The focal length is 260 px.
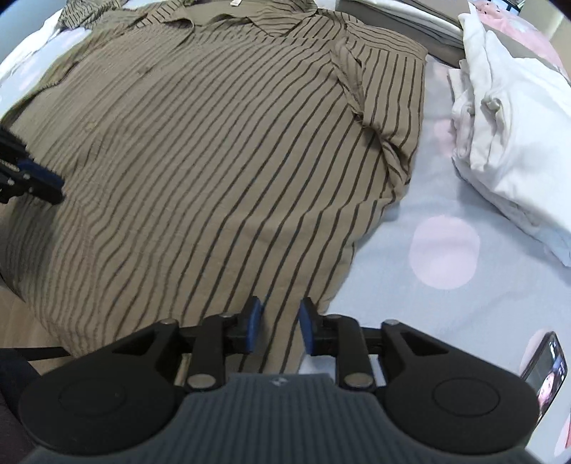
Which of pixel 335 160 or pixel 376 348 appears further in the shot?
pixel 335 160

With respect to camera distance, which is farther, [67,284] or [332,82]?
[332,82]

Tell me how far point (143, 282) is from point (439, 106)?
0.359 metres

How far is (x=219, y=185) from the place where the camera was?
0.198 m

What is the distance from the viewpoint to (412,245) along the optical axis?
18.8 centimetres

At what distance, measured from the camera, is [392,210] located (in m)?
0.198

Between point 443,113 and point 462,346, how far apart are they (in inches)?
10.04

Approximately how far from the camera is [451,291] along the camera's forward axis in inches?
6.93

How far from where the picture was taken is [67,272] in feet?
0.562

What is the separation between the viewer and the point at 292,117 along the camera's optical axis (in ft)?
0.735

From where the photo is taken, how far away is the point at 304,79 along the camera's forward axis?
244mm

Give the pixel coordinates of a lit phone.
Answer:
(546, 363)

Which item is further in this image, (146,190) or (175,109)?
(175,109)

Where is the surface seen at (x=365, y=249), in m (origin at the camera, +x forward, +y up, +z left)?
(0.187, -0.006, -0.061)

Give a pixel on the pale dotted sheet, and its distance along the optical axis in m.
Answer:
[443, 250], 0.187 m

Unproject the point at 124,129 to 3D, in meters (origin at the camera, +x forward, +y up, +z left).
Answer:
(0.220, 0.114, 0.161)

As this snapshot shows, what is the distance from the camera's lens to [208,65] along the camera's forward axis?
9.96 inches

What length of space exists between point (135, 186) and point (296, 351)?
7.14 inches

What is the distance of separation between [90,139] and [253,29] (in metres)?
0.262
